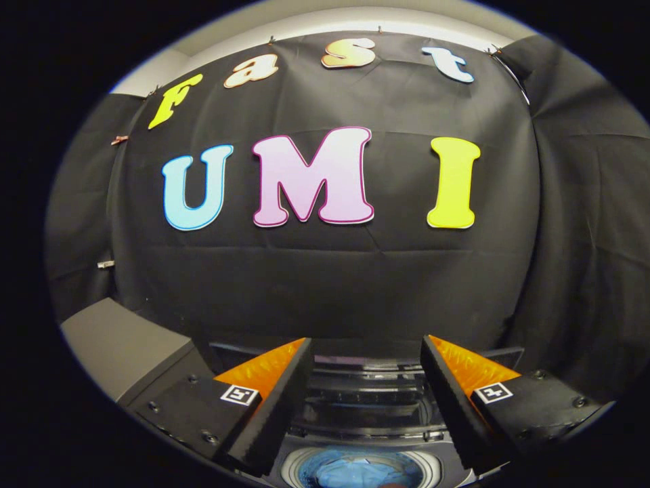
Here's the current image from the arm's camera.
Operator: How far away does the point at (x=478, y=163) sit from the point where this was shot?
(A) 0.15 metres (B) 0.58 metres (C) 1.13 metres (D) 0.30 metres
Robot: B
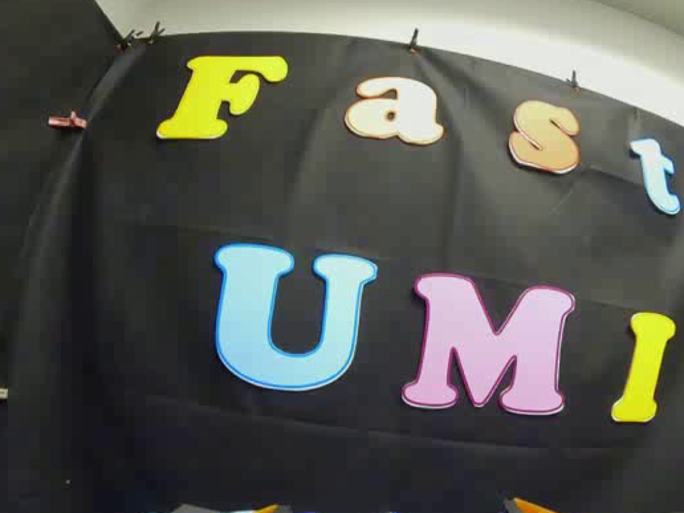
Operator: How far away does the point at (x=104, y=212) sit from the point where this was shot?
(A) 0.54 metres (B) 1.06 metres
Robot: B
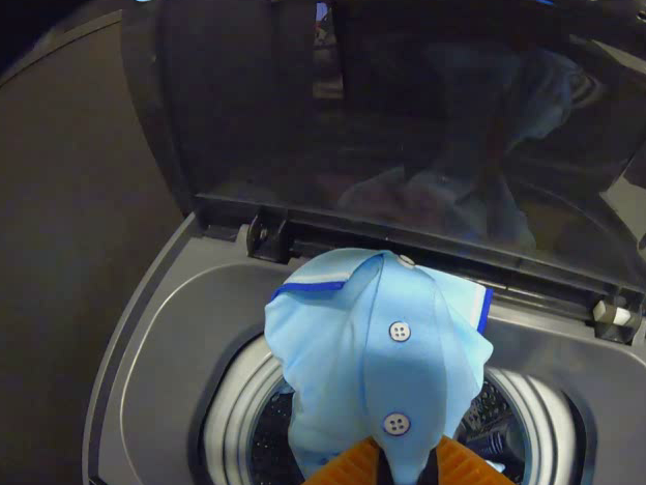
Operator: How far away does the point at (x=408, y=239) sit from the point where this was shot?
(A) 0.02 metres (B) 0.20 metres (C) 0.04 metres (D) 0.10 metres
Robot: B
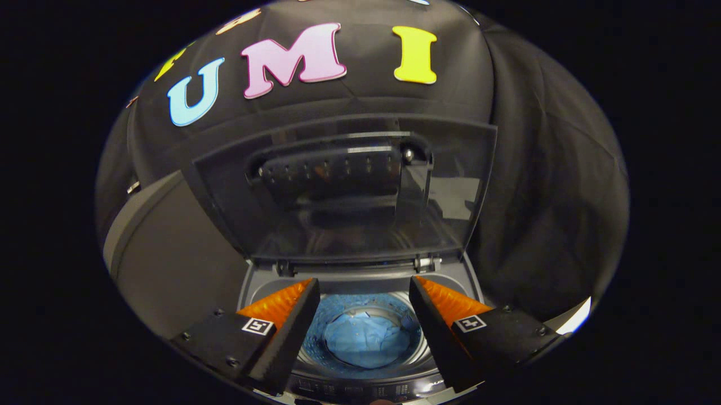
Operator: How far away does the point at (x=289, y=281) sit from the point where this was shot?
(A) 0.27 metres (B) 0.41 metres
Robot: A
